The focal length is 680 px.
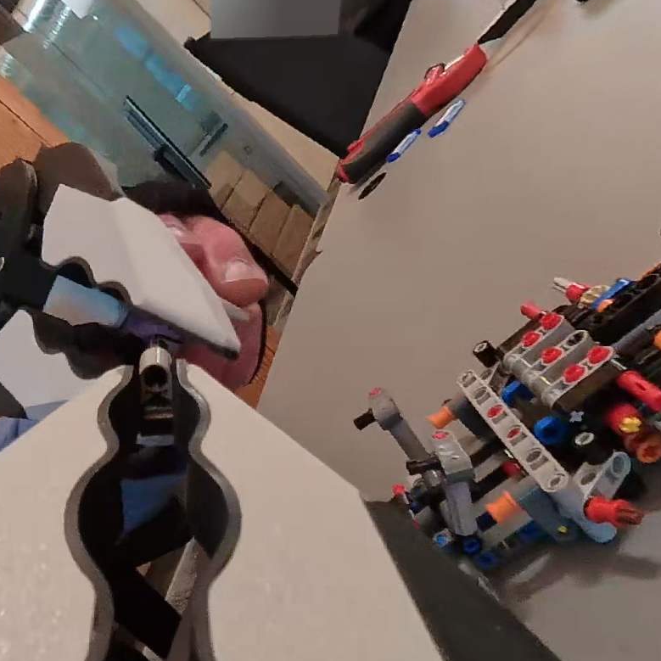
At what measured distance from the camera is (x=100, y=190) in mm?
199

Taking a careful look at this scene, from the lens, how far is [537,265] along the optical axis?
14.98 inches

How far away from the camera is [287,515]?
91 mm

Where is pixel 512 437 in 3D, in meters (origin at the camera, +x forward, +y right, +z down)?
(0.240, 0.055, 0.037)

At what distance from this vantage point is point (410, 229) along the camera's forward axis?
0.558 metres

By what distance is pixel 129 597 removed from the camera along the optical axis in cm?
52.9

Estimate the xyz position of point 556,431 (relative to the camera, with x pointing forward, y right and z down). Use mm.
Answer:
(237, 66, 34)

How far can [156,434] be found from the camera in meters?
0.135

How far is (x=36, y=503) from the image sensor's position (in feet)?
0.274

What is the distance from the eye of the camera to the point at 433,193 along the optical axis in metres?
0.578

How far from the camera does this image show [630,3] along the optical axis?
0.570 meters

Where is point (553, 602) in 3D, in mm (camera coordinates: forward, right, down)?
(216, 63, 82)
